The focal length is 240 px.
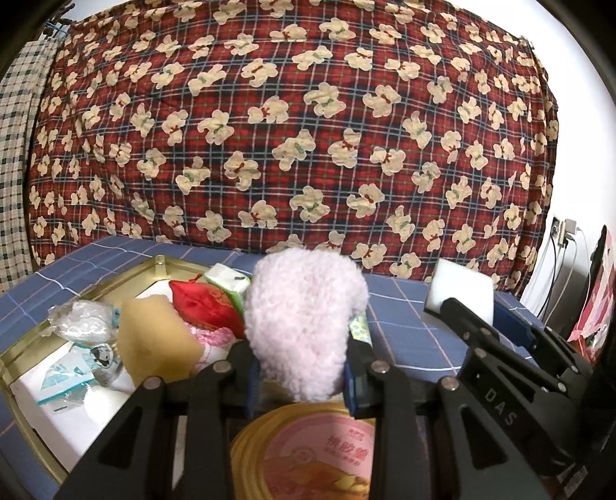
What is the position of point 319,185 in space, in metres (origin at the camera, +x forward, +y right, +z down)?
(0.425, 0.034, -0.147)

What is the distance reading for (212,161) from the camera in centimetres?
39.7

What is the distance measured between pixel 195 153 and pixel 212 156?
3.8cm

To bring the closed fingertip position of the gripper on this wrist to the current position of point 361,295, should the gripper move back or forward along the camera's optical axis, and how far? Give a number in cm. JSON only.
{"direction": "back", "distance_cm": 2.4}

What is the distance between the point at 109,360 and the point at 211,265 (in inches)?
11.38

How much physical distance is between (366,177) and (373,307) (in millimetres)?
243

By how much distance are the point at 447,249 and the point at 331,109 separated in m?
0.406

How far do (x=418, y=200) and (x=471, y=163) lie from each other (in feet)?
0.595

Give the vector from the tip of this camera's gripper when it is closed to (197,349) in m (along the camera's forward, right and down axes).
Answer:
(0.014, -0.072, 0.026)

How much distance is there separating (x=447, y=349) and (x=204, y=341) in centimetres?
30.8

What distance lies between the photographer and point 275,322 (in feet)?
0.289

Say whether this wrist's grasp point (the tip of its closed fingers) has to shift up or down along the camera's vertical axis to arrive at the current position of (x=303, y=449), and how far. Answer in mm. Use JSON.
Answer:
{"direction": "down", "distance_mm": 65}

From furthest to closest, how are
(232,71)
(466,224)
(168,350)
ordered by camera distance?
(466,224), (232,71), (168,350)

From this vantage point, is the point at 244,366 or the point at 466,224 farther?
the point at 466,224

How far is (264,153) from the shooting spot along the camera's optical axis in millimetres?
394

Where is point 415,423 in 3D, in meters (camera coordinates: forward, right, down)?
(0.049, 0.032, 0.045)

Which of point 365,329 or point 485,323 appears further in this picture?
point 365,329

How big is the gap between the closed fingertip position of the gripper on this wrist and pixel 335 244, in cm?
36.9

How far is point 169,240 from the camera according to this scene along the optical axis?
48.9 cm

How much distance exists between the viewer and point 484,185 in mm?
419

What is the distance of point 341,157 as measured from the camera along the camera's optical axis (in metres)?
0.403

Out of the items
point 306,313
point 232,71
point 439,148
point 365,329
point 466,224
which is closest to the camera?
point 306,313

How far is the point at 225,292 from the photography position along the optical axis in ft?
0.697

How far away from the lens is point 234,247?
48.2 centimetres

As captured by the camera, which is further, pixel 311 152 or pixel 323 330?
pixel 311 152

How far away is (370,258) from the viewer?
0.500 metres

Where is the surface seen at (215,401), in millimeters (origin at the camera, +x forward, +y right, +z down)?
(60, -27, 43)
